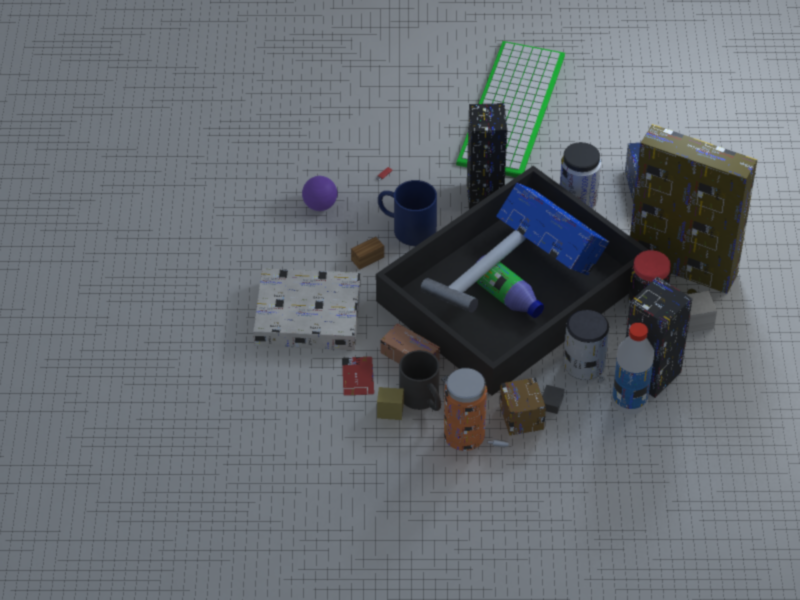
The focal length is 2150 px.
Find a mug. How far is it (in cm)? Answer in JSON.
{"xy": [412, 211], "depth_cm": 392.9}
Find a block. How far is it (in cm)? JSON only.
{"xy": [702, 312], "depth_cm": 382.5}
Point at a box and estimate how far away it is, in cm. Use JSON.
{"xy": [307, 309], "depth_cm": 384.4}
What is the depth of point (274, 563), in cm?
353.4
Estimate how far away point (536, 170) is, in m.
4.022
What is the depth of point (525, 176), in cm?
401.3
